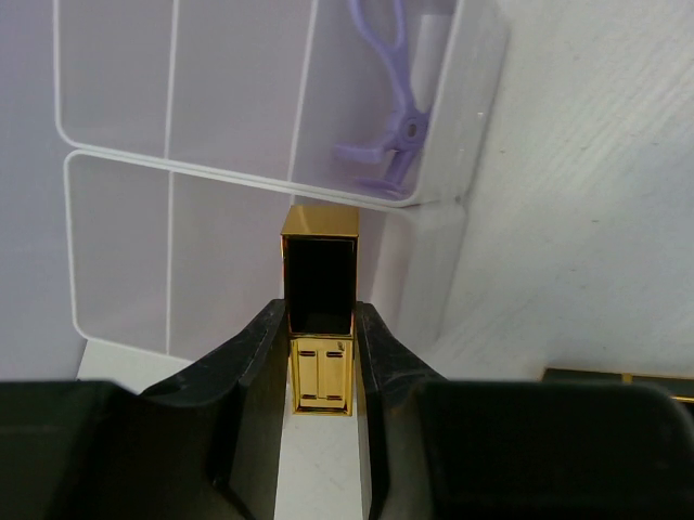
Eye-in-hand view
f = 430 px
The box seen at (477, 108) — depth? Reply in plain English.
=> Looks like 0.193 m.
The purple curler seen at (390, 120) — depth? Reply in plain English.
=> Looks like 0.184 m.
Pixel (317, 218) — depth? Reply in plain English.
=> Looks like 0.135 m.
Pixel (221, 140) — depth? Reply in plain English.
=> Looks like 0.198 m.
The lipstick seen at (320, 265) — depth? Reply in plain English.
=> Looks like 0.130 m.
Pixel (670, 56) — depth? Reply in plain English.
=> Looks like 0.171 m.
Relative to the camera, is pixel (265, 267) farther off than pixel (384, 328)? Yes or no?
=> yes
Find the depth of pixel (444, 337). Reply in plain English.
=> 0.250 m from the camera.
